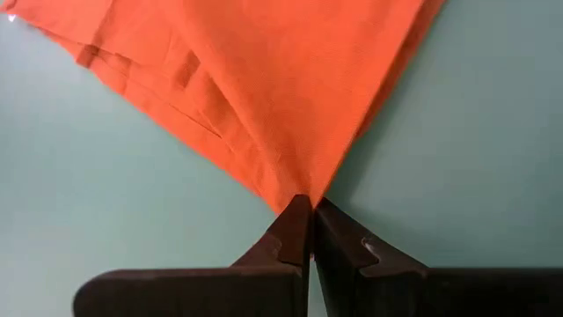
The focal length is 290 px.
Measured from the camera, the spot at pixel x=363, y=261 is 6.0 centimetres away.
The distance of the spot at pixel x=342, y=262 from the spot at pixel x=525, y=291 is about 3.6 centimetres.
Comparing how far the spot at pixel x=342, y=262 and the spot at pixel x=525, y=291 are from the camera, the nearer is the spot at pixel x=525, y=291.
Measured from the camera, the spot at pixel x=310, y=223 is 8.7 centimetres away.
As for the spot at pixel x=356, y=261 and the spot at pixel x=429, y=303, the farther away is the spot at pixel x=356, y=261.
